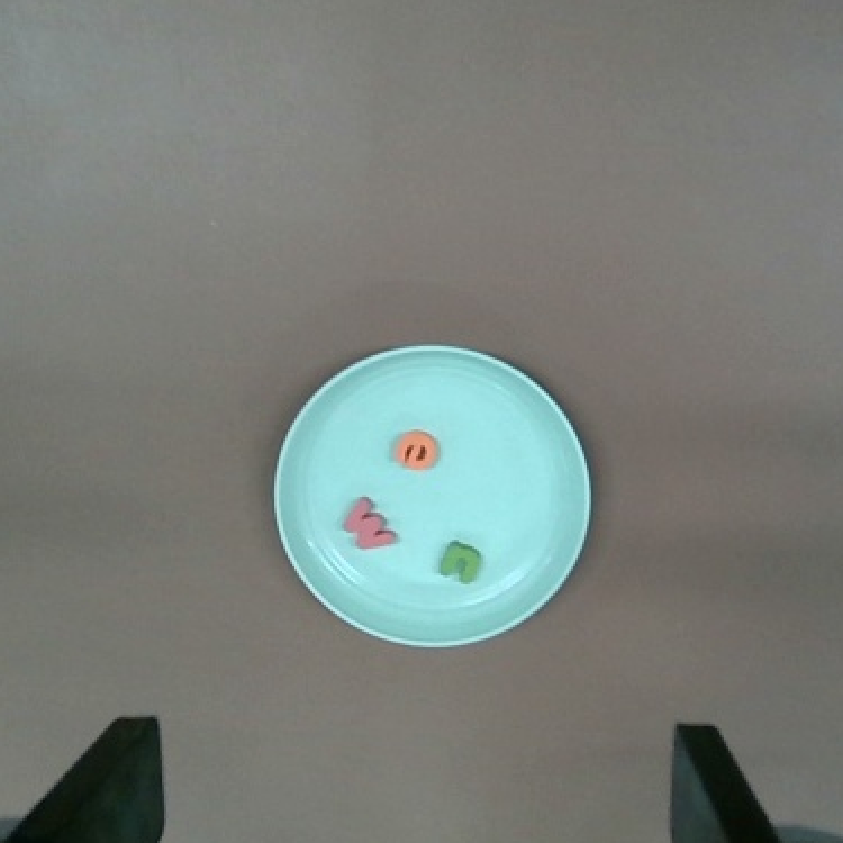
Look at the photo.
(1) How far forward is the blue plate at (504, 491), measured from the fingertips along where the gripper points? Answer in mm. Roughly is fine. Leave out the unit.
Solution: 399
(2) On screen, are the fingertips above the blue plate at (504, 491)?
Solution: no
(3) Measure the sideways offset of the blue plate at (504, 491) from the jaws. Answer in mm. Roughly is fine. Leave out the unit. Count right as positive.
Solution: +29
